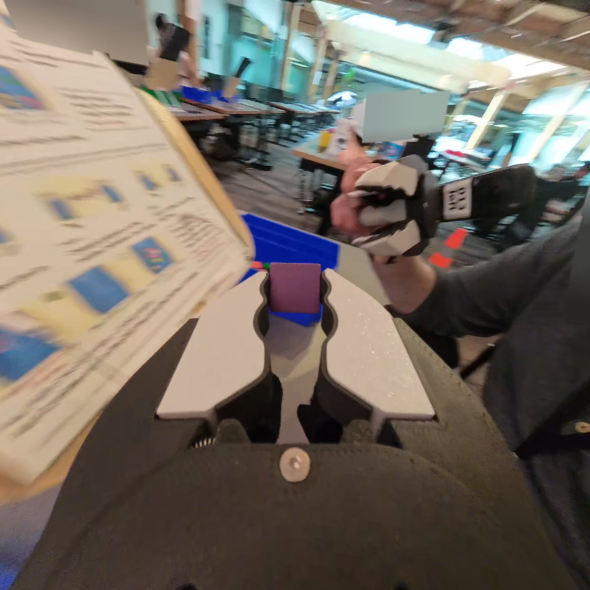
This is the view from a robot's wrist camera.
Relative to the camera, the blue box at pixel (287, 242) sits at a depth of 62 centimeters.
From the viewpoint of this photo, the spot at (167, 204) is 26 centimeters away.
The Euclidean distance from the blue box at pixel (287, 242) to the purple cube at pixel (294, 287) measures 52 centimeters.
